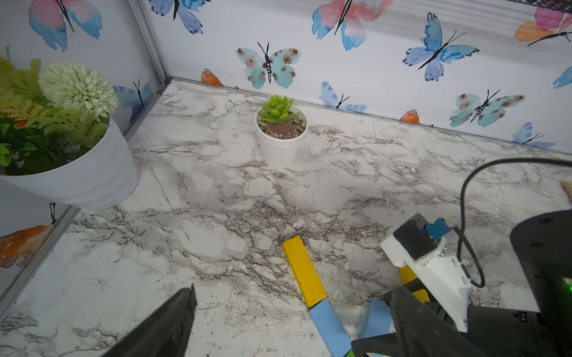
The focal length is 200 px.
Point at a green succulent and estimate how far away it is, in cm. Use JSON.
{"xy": [275, 109], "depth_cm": 31.8}
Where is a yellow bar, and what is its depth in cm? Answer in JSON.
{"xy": [310, 285], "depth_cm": 28.5}
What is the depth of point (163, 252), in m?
0.297
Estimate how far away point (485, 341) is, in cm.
15.3
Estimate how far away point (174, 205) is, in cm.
33.4
